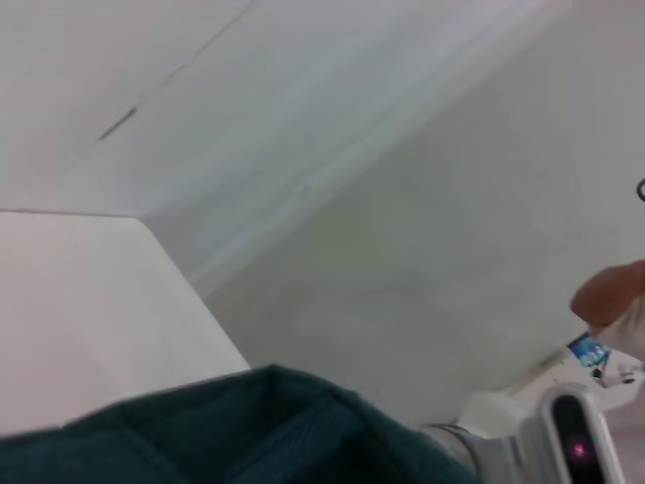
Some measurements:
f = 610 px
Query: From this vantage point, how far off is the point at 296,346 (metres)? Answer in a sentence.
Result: The range from the camera to the point at 296,346 is 1.73 m.
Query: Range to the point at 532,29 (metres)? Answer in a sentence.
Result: Looking through the camera, the point at 532,29 is about 1.43 m away.
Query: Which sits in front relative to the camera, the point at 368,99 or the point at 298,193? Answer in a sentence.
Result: Between the point at 368,99 and the point at 298,193, the one closer to the camera is the point at 368,99.
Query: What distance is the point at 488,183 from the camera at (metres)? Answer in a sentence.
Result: The scene depth at the point at 488,183 is 1.61 m.
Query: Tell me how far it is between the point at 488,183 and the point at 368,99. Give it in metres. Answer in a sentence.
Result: From the point at 488,183 to the point at 368,99 it is 0.72 m.
